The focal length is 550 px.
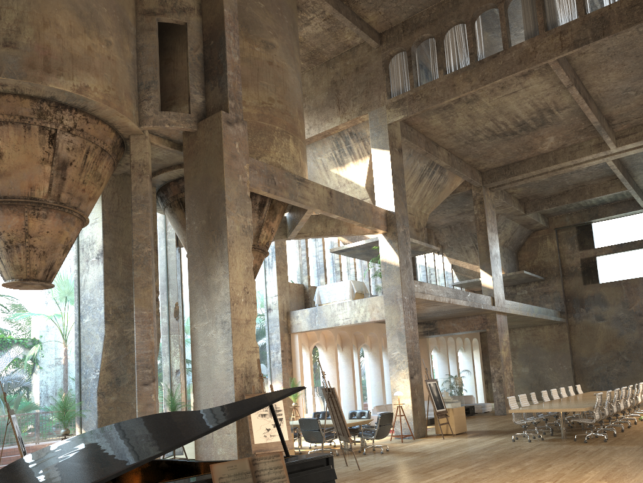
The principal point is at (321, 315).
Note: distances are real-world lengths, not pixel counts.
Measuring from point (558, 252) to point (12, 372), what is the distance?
37132mm

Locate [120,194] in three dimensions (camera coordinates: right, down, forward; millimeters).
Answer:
(-4343, -2620, 11910)

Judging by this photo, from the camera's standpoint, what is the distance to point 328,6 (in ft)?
46.4

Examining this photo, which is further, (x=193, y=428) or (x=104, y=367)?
(x=104, y=367)

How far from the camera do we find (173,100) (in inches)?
470

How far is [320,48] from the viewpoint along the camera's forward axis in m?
16.5

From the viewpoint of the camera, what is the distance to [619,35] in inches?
518

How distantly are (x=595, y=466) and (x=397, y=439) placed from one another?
6.33 meters

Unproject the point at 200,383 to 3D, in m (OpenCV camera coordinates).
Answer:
(-2.11, 1.18, 9.62)

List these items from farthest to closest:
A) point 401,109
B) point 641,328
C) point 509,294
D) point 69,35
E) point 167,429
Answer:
point 509,294 > point 641,328 > point 401,109 > point 69,35 > point 167,429

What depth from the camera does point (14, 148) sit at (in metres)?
8.68

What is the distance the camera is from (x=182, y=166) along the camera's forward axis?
11.7m

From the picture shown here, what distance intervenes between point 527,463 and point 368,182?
35.8 feet

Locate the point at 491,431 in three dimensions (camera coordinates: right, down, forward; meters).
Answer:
(4.69, 3.17, 15.18)

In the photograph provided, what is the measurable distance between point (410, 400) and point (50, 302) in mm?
39237

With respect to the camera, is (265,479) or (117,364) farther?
(117,364)

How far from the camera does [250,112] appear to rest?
1199 cm

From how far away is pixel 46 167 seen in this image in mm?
8982

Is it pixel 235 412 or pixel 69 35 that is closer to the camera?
pixel 235 412

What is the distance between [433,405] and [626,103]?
36.0 feet

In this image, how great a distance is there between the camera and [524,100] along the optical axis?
16.0 m

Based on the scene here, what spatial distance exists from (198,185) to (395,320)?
23.5ft

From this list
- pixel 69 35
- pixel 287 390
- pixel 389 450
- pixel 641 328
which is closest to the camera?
pixel 287 390
